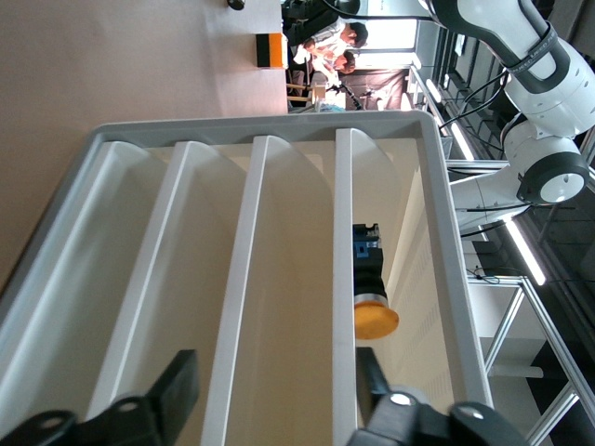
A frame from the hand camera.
the orange-capped button near (371, 296) observed depth: 9.2in
depth reading for the spot at pixel (34, 315): 9.0in
distance the spot at pixel (489, 203) to the orange-capped button near (371, 296): 21.5in
